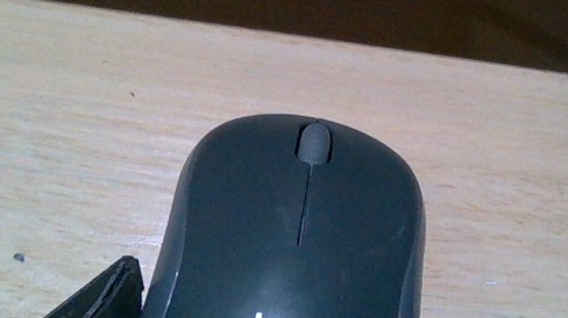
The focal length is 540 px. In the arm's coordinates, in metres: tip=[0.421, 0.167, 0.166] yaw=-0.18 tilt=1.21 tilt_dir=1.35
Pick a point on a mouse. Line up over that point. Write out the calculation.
Mouse: pixel (286, 314)
Where the gripper would land: (356, 278)
Offset right in the image ≈ -0.014 m
Offset up in the image ≈ -0.009 m
Image right, in the arm's axes = (cos(yaw), sin(yaw)) = (cos(-0.18), sin(-0.18)) = (0.984, -0.179)
Image up, in the arm's axes = (-sin(yaw), cos(yaw)) = (0.179, 0.984)
Move = offset right · image right + offset up · image up = -0.014 · (0.984, -0.179) + (-0.009) · (0.179, 0.984) = (-0.015, -0.006) m
New position = tip + move = (0.421, 0.167) + (-0.015, -0.006) = (0.406, 0.161) m
Length of the move = √((-0.015)² + (-0.006)²) = 0.016 m
Lined up before moving (within 0.02 m)? 0.016 < 0.02, so yes
